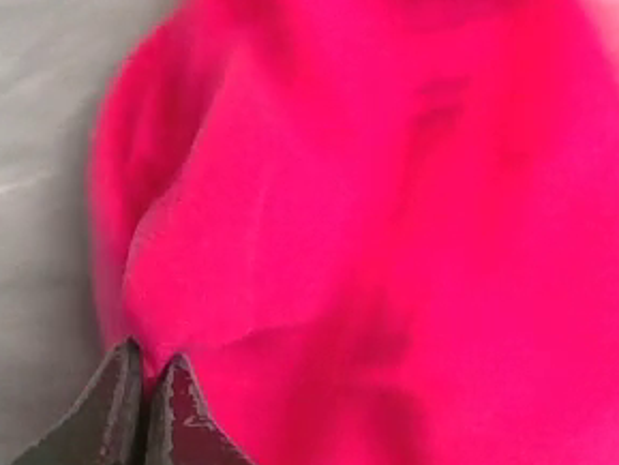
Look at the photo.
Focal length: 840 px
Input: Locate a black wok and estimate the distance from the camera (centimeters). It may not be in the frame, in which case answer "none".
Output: none
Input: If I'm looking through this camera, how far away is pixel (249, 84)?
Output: 21 cm.
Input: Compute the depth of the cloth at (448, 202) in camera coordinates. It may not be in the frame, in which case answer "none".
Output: 25 cm.
